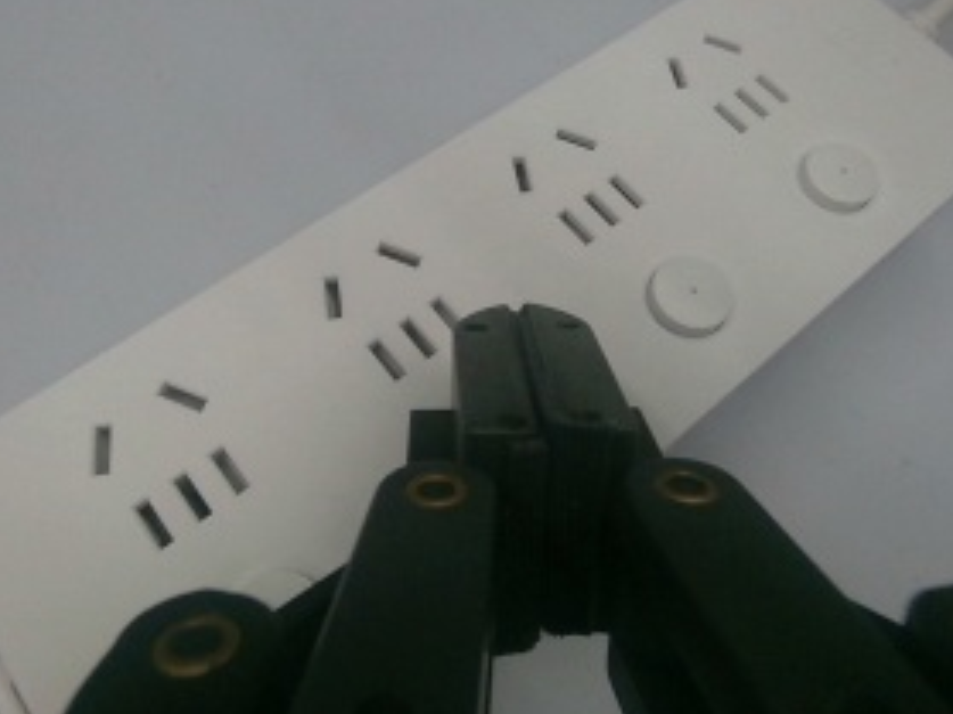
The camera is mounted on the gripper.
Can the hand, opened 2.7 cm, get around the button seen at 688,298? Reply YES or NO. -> YES
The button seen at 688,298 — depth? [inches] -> 4.9
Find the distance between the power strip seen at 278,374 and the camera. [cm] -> 11.6
